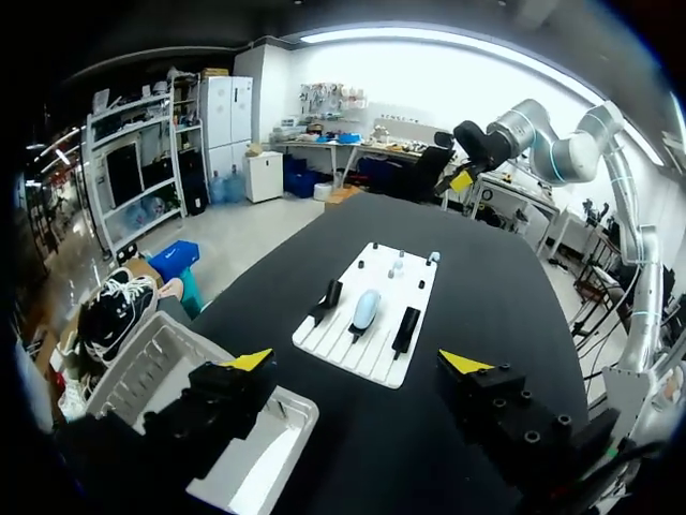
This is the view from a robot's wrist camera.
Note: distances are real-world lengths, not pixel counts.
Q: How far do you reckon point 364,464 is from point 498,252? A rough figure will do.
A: ~0.61 metres
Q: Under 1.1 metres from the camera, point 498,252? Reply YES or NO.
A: YES
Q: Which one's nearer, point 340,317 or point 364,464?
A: point 364,464
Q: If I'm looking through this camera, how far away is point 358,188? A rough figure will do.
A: ~2.67 metres
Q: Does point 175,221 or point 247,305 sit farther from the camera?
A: point 175,221
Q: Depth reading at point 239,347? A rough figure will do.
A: ~0.28 metres
